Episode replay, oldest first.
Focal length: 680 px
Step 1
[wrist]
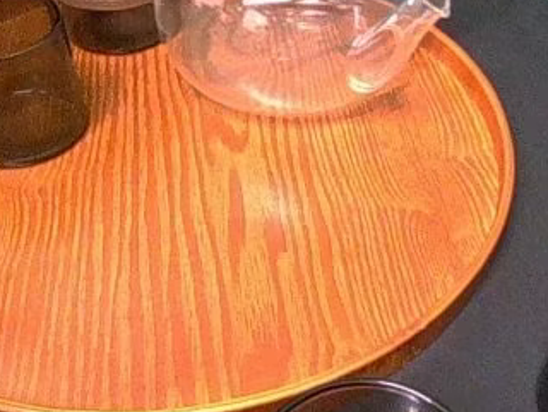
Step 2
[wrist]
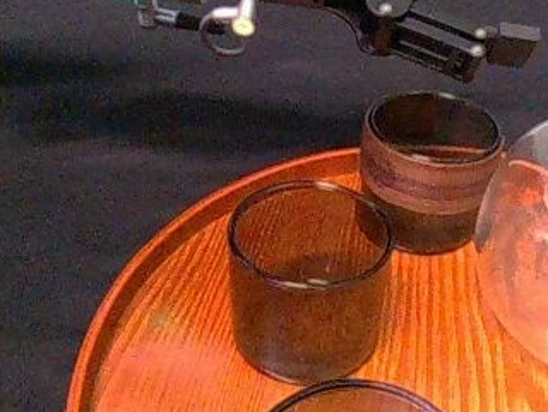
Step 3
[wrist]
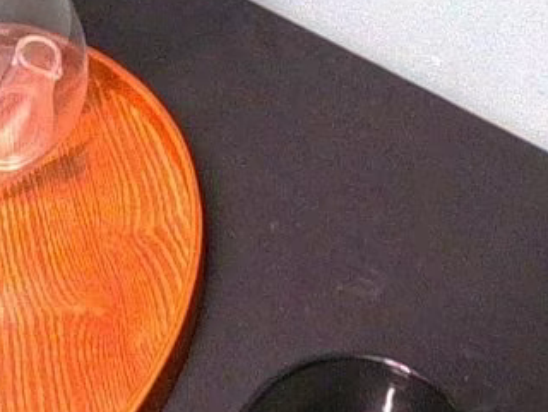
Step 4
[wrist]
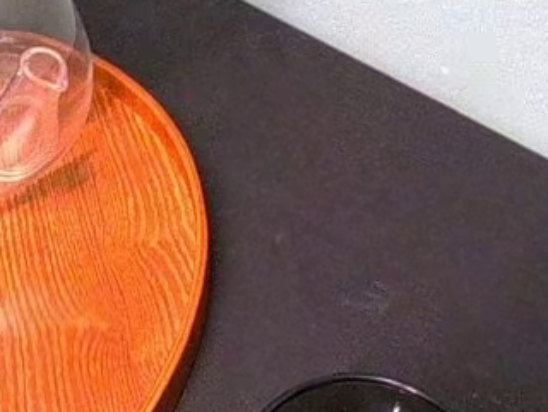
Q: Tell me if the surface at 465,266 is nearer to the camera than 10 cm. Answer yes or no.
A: No
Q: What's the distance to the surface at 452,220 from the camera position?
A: 30.3 cm
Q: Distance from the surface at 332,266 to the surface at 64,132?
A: 12.1 cm
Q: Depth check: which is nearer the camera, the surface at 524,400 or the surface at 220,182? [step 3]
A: The surface at 524,400
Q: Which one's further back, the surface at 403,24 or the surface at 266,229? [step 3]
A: The surface at 403,24
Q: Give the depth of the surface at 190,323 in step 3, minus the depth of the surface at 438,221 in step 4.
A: -4.8 cm
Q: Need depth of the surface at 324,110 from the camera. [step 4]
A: 36.0 cm
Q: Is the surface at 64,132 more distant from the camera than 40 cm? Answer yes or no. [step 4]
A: No
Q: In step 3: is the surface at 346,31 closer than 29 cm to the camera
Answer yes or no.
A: No
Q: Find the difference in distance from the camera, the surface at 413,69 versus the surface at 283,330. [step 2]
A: 25.6 cm
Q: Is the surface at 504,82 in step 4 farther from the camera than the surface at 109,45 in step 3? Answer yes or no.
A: No
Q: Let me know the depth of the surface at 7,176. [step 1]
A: 33.6 cm
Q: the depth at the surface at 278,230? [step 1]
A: 30.4 cm
